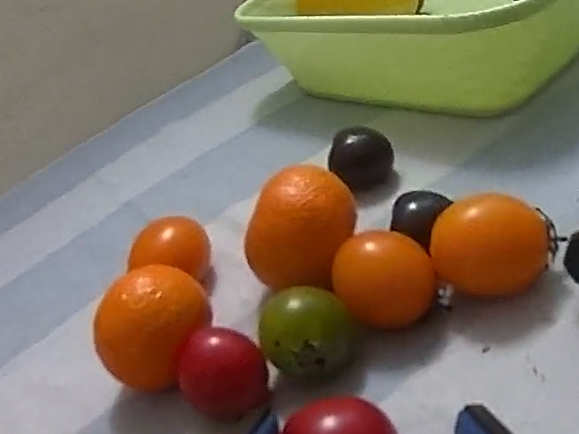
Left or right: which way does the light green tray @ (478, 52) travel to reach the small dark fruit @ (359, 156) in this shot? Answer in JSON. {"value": "left"}
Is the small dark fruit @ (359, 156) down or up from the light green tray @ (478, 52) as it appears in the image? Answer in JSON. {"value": "down"}
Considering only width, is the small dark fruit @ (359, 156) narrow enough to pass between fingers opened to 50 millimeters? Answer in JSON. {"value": true}
